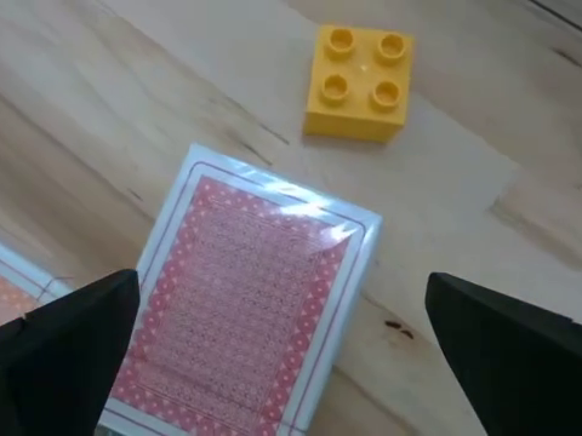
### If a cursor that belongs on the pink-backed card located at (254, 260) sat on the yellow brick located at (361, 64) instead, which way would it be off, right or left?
right

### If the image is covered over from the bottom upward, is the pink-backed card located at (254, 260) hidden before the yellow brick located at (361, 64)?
yes

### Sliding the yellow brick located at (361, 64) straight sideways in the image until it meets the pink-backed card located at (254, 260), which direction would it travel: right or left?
left

